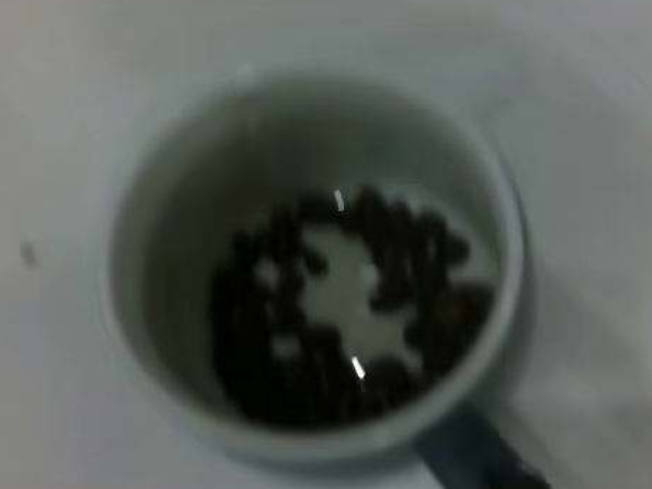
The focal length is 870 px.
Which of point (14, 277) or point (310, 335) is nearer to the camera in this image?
point (310, 335)

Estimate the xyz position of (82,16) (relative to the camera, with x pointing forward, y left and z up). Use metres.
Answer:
(0.277, 0.077, 0.072)

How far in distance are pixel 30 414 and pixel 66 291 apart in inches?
1.45

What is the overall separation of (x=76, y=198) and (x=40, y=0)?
6.8cm

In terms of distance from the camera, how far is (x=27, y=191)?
0.872ft

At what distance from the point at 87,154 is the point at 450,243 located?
0.375 ft

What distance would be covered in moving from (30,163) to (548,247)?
0.156 metres

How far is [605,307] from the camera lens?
9.21 inches

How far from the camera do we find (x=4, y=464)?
0.809 feet

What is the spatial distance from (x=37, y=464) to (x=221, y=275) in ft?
0.254

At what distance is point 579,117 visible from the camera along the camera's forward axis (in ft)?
0.810

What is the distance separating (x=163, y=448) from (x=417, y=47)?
0.450 feet

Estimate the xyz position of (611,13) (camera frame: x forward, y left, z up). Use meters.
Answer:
(0.253, -0.081, 0.065)

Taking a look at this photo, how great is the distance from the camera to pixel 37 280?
25.8 centimetres

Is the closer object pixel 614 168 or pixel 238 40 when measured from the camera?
pixel 614 168

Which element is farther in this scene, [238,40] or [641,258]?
[238,40]

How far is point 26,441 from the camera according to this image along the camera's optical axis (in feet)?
0.811

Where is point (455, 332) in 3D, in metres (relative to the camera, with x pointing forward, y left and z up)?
(0.223, -0.033, -0.023)

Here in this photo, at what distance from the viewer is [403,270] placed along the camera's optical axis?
0.231 metres

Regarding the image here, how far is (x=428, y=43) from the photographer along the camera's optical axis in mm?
258

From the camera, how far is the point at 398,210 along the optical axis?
0.768ft
